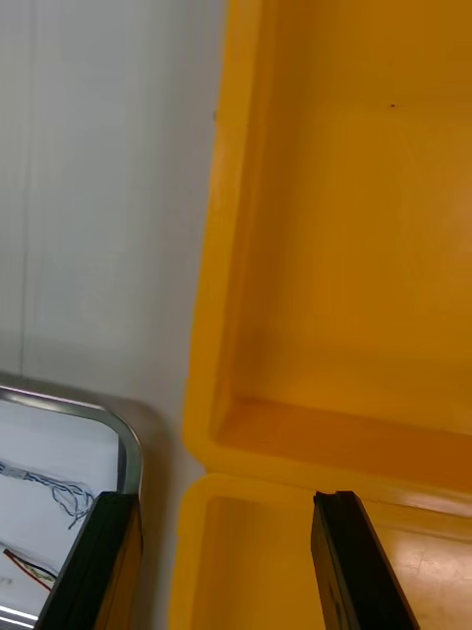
further back: pixel (417, 479) or pixel (84, 107):
pixel (84, 107)
further back: pixel (249, 467) or pixel (261, 406):
pixel (261, 406)
further back: pixel (262, 199) or pixel (275, 578):
pixel (275, 578)
